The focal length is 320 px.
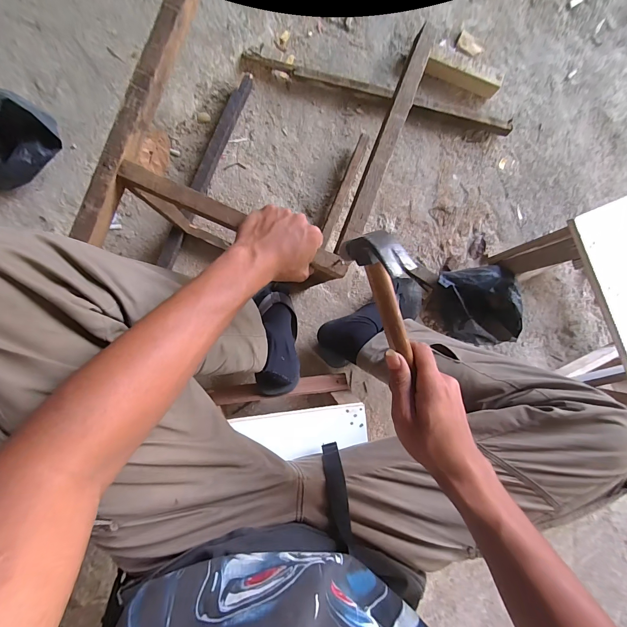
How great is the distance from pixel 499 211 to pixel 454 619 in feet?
3.305

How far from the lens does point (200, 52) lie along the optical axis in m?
0.691

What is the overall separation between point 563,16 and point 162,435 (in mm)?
1381

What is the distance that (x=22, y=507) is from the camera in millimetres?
172

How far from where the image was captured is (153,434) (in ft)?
1.041

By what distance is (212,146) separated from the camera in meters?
0.686

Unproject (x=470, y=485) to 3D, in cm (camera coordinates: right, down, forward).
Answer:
(14.2, 15.5, 29.1)

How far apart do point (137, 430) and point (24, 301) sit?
4.92 inches

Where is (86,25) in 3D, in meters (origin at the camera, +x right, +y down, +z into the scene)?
(-0.464, -0.589, 0.660)

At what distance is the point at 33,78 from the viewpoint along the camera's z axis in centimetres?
64.3

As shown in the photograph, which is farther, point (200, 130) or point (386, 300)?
point (200, 130)

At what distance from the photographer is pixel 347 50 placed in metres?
0.778

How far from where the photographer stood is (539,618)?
0.285 m

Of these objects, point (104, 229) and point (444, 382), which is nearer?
point (444, 382)

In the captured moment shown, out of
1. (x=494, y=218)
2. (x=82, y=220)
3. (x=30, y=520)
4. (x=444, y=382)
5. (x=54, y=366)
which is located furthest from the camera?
(x=494, y=218)

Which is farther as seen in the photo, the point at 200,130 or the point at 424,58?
the point at 200,130

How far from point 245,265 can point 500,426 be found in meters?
0.384

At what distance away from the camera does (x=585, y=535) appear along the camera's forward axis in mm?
819

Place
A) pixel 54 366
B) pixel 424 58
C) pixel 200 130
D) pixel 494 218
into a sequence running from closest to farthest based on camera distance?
1. pixel 54 366
2. pixel 424 58
3. pixel 200 130
4. pixel 494 218

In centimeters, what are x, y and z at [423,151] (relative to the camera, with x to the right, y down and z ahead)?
(27.3, -40.3, 80.2)

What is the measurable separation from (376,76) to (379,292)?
2.412 feet

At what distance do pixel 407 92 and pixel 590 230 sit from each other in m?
0.417

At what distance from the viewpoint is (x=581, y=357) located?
83.5 cm
